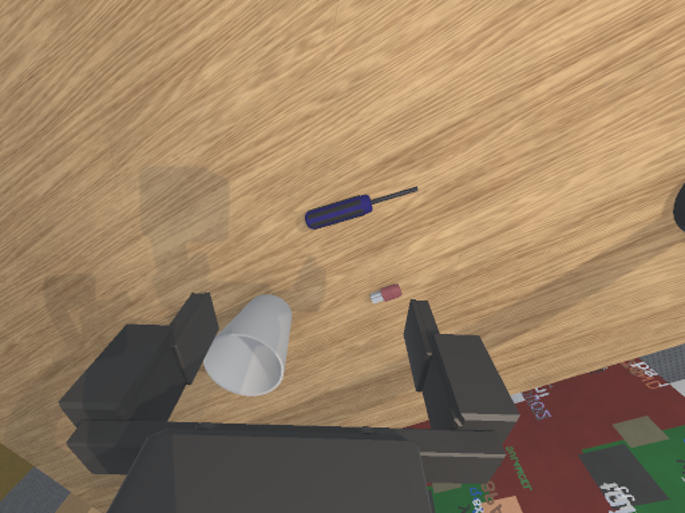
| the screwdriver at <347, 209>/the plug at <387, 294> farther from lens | The plug. |
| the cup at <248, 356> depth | 37.8cm. |
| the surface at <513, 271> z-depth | 36.1cm. |
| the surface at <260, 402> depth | 48.5cm. |
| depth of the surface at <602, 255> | 34.6cm. |
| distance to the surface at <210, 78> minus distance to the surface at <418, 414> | -17.5cm. |
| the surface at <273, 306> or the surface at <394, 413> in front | The surface at <273, 306>. |
